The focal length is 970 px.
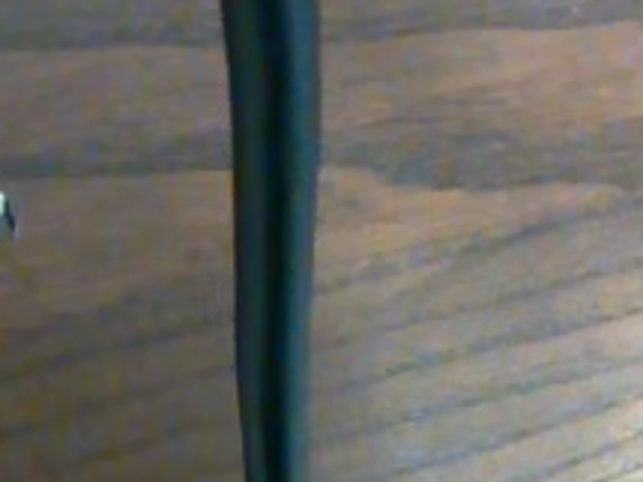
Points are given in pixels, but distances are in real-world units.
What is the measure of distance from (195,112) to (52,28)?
0.061 feet

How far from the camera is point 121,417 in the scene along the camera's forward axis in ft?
0.354

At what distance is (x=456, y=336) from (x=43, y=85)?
5.7 centimetres

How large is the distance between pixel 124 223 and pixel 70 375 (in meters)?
0.018

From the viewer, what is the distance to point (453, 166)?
0.124 meters

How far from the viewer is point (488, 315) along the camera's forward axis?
123mm

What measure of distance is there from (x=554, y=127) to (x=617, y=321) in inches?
1.05

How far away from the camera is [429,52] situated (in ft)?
0.413

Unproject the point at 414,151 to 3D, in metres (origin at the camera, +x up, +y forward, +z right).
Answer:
(0.011, 0.123, 0.011)

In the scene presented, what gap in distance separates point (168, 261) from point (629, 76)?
67mm

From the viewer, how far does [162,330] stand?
0.111 m

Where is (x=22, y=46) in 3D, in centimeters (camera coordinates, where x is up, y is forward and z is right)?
(2.2, 11.2, -3.4)

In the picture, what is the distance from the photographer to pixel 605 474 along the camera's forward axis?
124 mm

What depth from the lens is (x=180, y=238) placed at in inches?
4.46

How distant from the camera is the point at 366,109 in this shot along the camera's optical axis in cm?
12.2

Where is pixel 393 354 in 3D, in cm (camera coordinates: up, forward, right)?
(-1.4, 11.8, 0.9)

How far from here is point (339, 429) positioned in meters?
0.115

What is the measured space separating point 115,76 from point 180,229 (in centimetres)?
1.9
